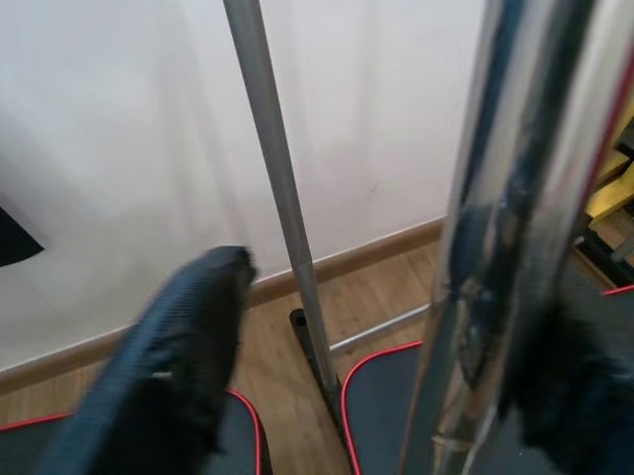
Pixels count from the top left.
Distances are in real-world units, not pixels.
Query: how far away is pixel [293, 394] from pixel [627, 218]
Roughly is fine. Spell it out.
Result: Eighty-five centimetres
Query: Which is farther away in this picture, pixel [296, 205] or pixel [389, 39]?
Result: Pixel [389, 39]
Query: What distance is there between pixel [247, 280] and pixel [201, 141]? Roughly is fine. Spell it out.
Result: Thirty-eight centimetres
